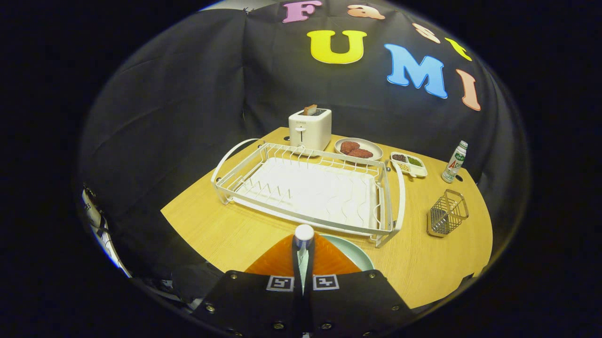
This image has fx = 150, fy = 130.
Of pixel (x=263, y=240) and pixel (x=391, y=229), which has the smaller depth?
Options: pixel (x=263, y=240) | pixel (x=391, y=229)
pixel (x=391, y=229)
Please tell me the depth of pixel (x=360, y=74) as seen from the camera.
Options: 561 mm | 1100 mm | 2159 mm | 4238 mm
561 mm
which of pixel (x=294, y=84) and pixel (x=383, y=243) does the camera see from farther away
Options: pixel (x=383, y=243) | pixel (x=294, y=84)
pixel (x=294, y=84)
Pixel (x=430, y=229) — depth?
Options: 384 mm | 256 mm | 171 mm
256 mm
